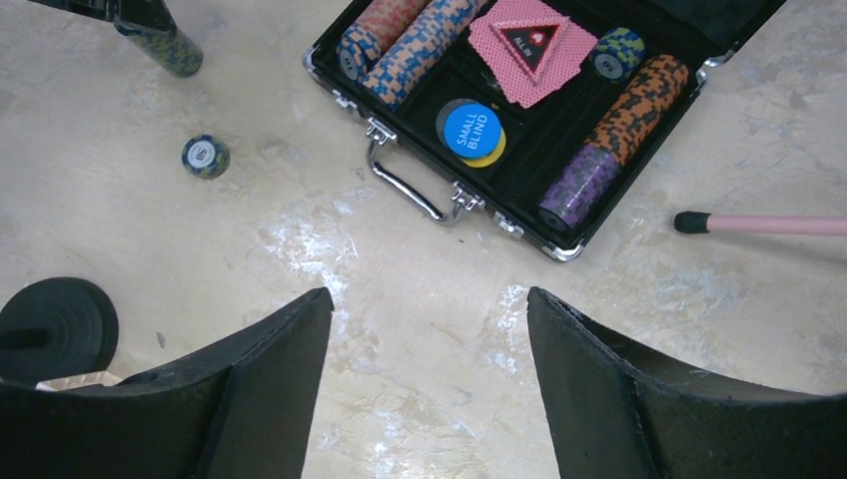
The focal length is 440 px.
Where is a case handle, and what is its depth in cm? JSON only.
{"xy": [381, 134], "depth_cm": 37.7}
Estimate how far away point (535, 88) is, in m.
0.38
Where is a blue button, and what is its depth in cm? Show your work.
Pixel: (471, 127)
Edge pixels: (444, 131), (500, 131)
Span in the image = 500 - 444 = 56 px
Actual span ≈ 4.9 cm
Distance from the camera = focal length * actual span / span in the image = 440 * 4.9 / 56 = 38.5 cm
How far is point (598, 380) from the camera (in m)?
0.09
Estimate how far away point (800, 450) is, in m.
0.05
